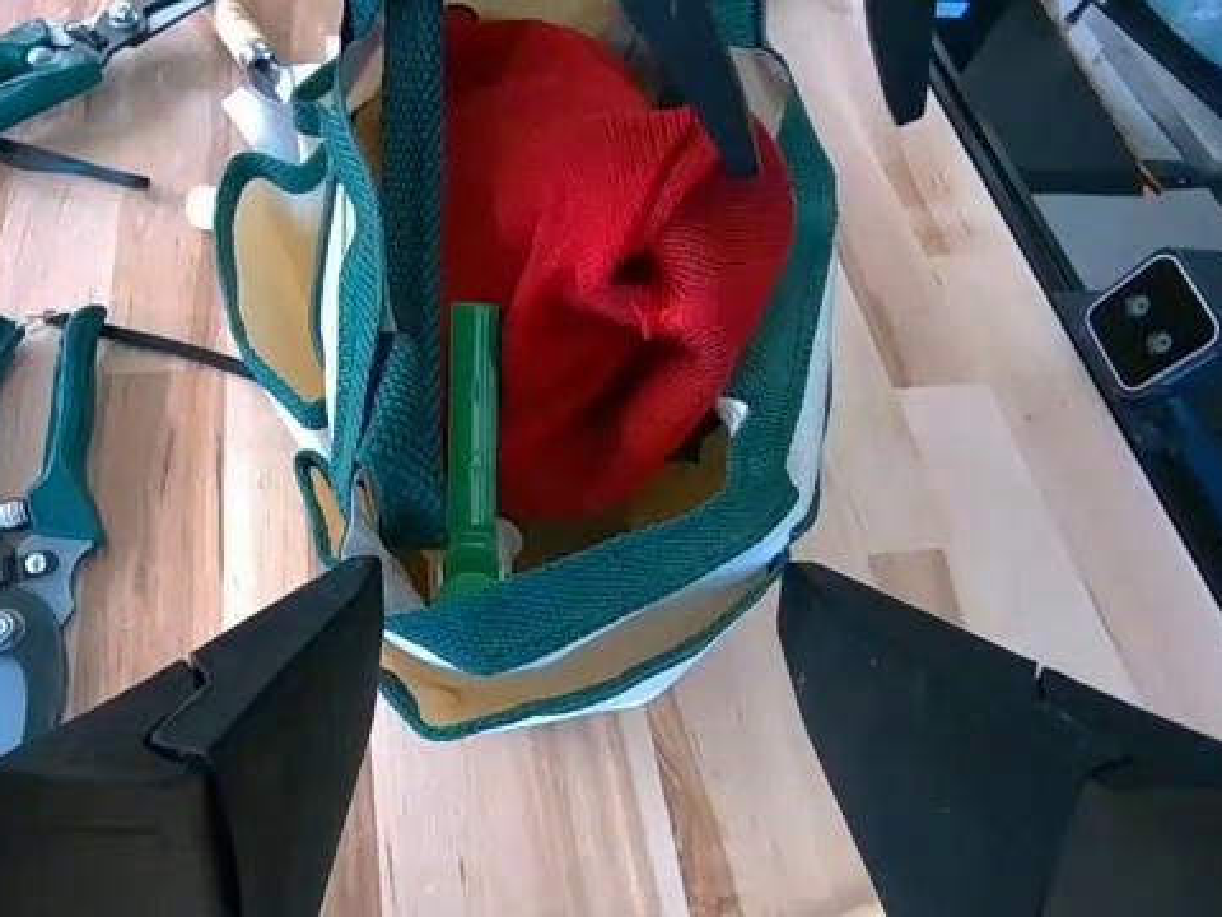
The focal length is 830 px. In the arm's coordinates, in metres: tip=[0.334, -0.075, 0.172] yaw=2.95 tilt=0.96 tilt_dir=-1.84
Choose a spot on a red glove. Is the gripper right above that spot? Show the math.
Red glove: pixel (630, 284)
Spot straight below the gripper: (482, 843)
Gap right in the image ≈ 0.014 m
Gap up in the image ≈ 0.071 m
Image right, in the arm's axes = (cos(yaw), sin(yaw)) = (cos(2.95), sin(2.95)) = (-0.982, 0.190)
Image up, in the arm's axes = (-sin(yaw), cos(yaw)) = (-0.190, -0.982)
Move = gap right × image right + gap up × image up = 0.014 × (-0.982, 0.190) + 0.071 × (-0.190, -0.982) = (-0.027, -0.067) m
Target = tip + move = (0.334, -0.075) + (-0.027, -0.067) = (0.307, -0.142) m
Distance to move = √((-0.027)² + (-0.067)²) = 0.072 m
Lined up (within 0.02 m)? 0.072 ≥ 0.02, so no
